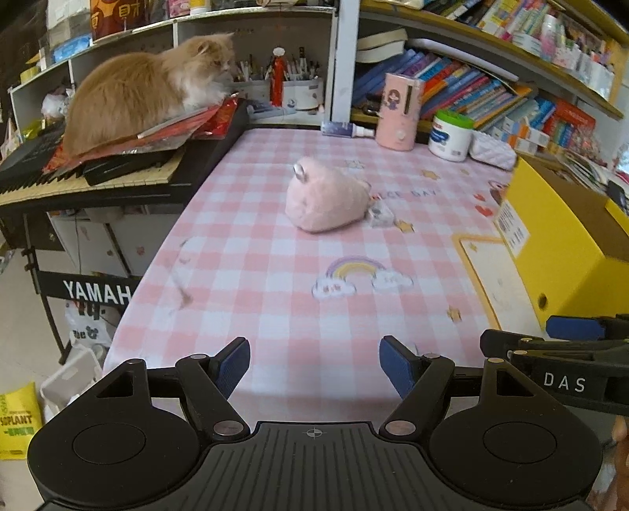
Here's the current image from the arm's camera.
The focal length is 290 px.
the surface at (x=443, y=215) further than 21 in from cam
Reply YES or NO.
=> NO
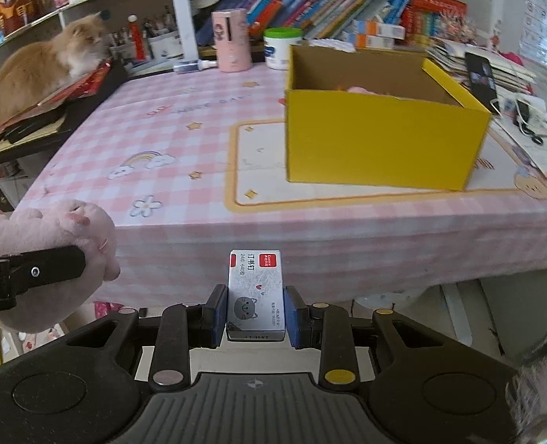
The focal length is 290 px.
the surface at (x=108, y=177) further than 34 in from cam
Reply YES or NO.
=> NO
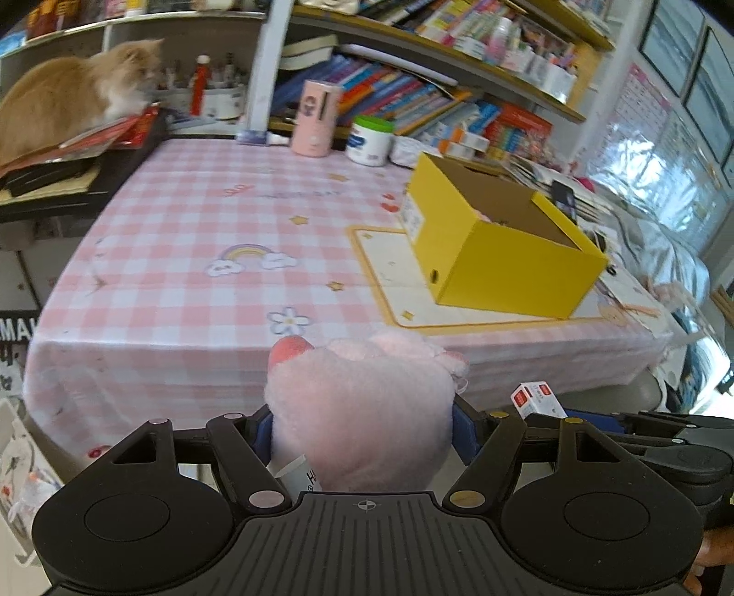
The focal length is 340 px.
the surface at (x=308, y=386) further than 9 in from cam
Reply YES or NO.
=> NO
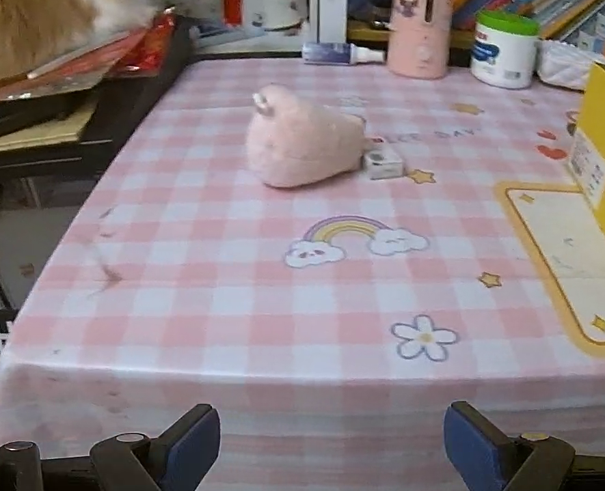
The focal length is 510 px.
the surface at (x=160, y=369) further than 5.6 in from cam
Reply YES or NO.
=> YES
